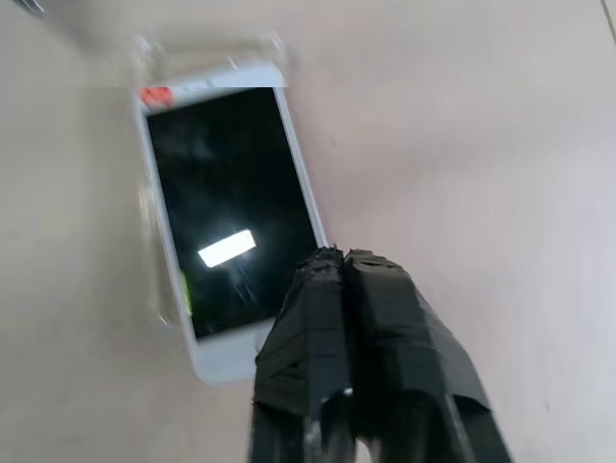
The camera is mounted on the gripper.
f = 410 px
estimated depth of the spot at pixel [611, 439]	175 mm.
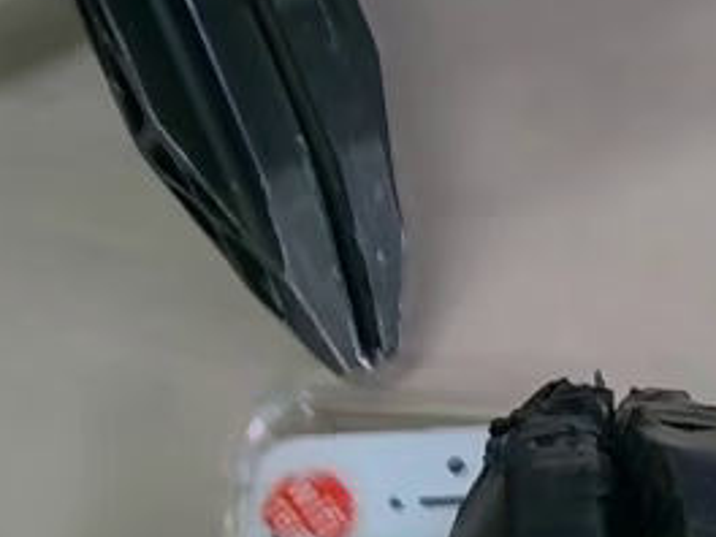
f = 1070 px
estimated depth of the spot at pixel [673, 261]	156 mm.
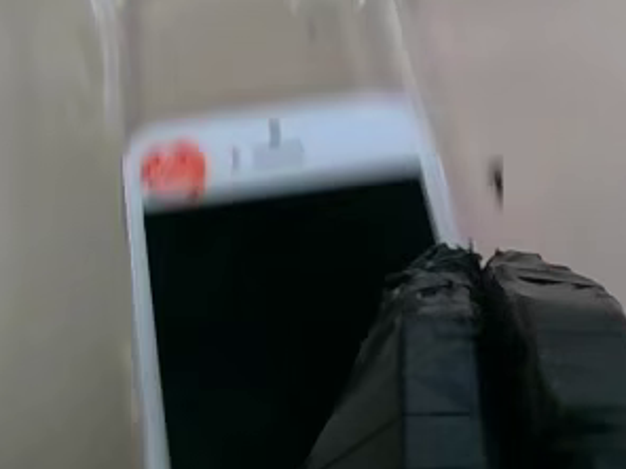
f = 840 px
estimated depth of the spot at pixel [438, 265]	86 mm.
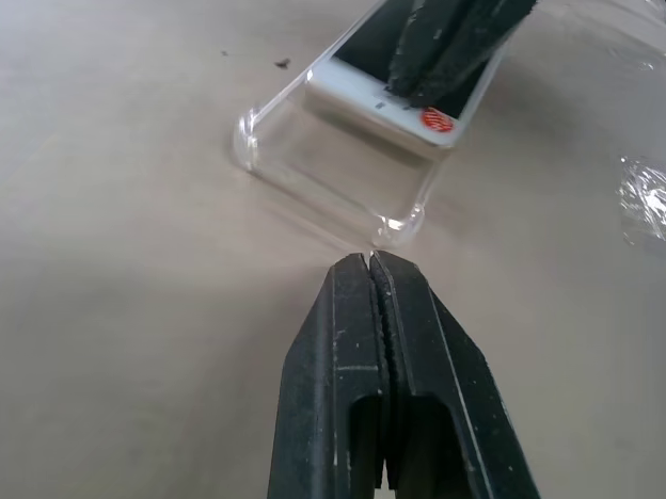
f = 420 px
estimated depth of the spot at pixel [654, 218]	171 mm.
